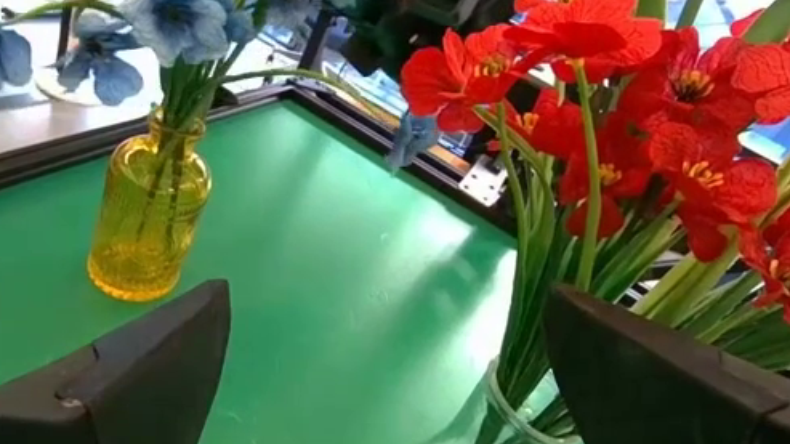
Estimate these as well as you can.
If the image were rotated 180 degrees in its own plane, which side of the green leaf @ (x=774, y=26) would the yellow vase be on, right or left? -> right
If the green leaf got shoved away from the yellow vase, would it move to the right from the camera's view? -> yes
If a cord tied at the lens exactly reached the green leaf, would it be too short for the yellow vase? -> yes
